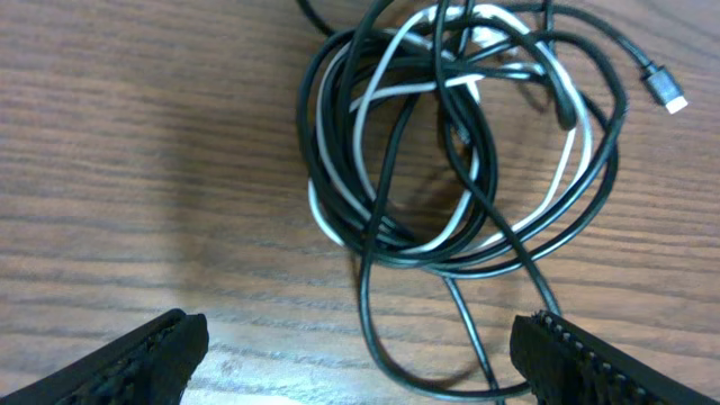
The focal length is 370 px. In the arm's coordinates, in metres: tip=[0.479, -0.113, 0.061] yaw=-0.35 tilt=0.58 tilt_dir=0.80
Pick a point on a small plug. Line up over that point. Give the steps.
Small plug: pixel (664, 88)
Spot straight below the gripper: (320, 290)
Offset right in the image: about 0.192 m
Offset up in the image: about 0.107 m
Image right, in the arm's axes = (cos(yaw), sin(yaw)) = (cos(-0.35), sin(-0.35)) = (0.939, -0.343)
Image up, in the arm's axes = (-sin(yaw), cos(yaw)) = (0.343, 0.939)
Move = offset right * image right + offset up * image up = 0.192 * (0.939, -0.343) + 0.107 * (0.343, 0.939) = (0.217, 0.035) m
Target = tip + move = (0.479, -0.113) + (0.217, 0.035) = (0.696, -0.078) m
Length of the move = sqrt(0.217^2 + 0.035^2) = 0.220 m
Lined up already (within 0.02 m)? 0.220 >= 0.02, so no
